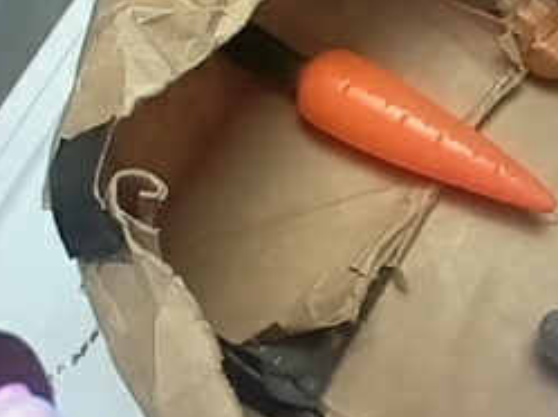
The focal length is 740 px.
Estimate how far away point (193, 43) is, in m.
0.184
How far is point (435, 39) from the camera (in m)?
0.276
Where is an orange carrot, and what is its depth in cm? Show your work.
Location: (352, 99)
Edges: (301, 70), (548, 211)
Span in pixels = sqrt((548 - 301)^2 + (211 - 70)^2) = 284 px
True span: about 9.3 cm
Depth = focal length * true span / span in pixels = 740 * 9.3 / 284 = 24.2 cm
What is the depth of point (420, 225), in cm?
25.5
